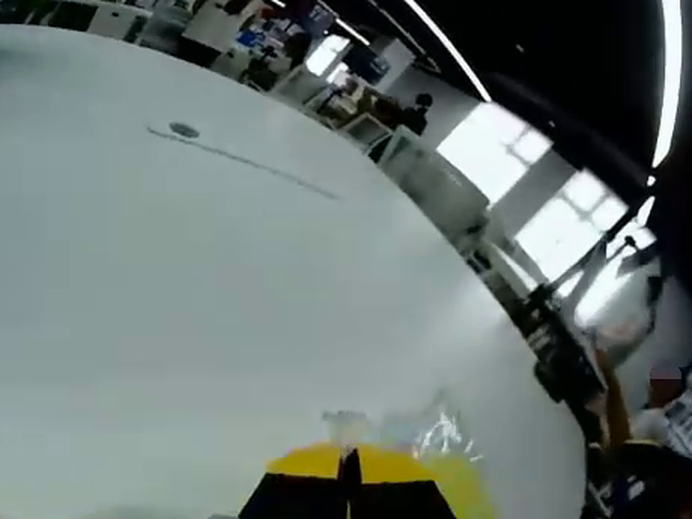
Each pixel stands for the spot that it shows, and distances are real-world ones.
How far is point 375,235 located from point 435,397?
0.831ft

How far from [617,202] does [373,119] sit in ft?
10.625

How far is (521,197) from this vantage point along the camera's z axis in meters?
3.803

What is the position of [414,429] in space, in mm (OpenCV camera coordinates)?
(47, 116, 192)

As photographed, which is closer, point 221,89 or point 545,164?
point 221,89

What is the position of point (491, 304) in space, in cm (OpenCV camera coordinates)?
(31.0, 9.1, 62.6)

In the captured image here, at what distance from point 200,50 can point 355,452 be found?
8.543ft

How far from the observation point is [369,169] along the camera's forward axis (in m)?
0.846

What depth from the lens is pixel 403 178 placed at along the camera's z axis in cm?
104.0

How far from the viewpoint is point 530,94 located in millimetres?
3154

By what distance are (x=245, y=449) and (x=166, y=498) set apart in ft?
0.148

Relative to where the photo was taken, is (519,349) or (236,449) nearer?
(236,449)

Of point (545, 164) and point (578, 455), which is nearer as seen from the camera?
point (578, 455)

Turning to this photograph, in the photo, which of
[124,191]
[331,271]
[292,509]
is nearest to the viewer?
[292,509]

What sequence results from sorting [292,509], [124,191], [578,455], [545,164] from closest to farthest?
1. [292,509]
2. [124,191]
3. [578,455]
4. [545,164]

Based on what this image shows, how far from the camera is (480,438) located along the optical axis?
9.11 inches

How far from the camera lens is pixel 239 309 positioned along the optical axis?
180mm

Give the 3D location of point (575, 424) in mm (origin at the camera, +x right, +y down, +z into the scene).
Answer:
(476, 325, 461)

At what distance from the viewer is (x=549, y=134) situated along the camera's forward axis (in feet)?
11.722

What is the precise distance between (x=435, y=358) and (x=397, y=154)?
2.977ft

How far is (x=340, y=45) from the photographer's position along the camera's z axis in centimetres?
478.5

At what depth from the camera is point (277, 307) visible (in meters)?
0.203

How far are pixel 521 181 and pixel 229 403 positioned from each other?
15.091 feet
